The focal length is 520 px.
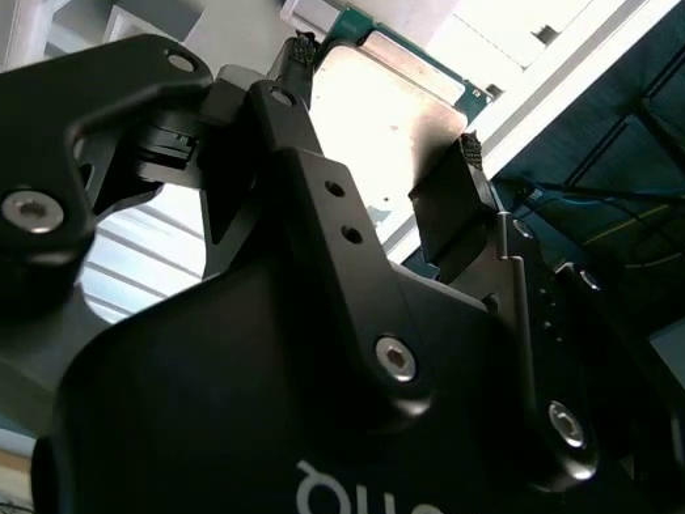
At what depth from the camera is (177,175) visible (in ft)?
0.393

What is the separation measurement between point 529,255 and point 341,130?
0.069m

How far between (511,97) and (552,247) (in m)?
1.281

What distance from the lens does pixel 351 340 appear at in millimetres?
71

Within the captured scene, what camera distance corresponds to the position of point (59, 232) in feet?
0.215

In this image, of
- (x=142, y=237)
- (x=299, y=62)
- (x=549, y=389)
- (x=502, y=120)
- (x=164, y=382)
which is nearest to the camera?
(x=164, y=382)

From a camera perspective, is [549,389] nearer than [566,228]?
Yes

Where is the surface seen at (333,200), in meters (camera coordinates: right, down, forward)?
(-0.002, -0.010, 0.092)

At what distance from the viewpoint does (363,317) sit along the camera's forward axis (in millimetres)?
75

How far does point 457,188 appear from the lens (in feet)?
0.511

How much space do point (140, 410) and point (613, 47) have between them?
11.95 inches

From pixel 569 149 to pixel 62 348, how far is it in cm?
137.4

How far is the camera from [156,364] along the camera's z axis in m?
0.063

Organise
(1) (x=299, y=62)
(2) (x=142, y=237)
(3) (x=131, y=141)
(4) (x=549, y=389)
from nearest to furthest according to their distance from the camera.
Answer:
(4) (x=549, y=389), (3) (x=131, y=141), (1) (x=299, y=62), (2) (x=142, y=237)

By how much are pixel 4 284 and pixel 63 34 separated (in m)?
0.270

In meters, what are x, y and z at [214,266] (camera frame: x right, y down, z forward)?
(-0.030, 0.002, 0.120)

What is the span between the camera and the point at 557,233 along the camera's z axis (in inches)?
56.82

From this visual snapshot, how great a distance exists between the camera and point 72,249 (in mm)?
65

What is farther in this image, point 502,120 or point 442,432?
point 502,120

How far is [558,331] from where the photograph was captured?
99 millimetres

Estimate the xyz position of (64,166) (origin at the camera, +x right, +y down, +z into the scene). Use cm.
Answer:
(-4.0, -1.3, 7.3)
